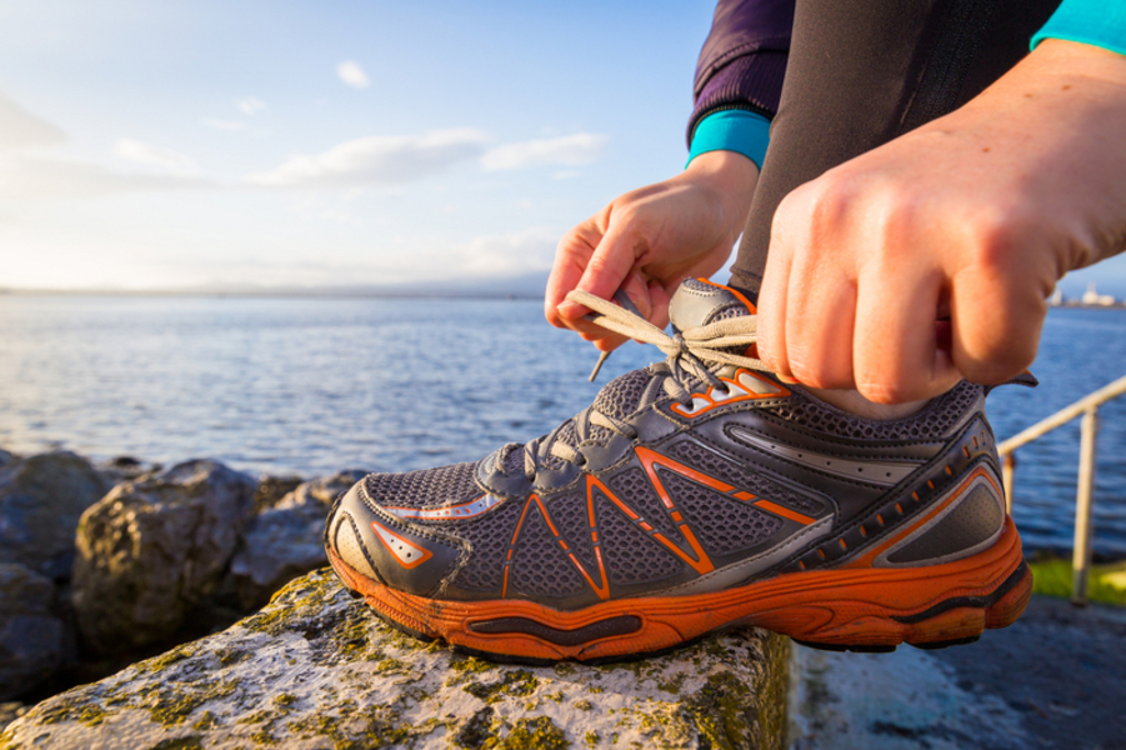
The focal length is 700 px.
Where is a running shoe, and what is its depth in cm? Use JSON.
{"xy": [695, 515], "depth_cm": 28.2}
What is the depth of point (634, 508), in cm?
28.6
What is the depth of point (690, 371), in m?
0.296
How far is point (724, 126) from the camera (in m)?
0.411
